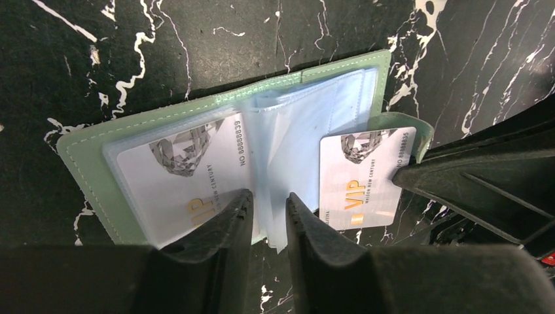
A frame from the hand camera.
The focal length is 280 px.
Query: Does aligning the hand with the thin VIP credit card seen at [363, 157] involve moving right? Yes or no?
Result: Yes
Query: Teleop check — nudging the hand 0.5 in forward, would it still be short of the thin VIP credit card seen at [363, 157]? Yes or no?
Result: Yes
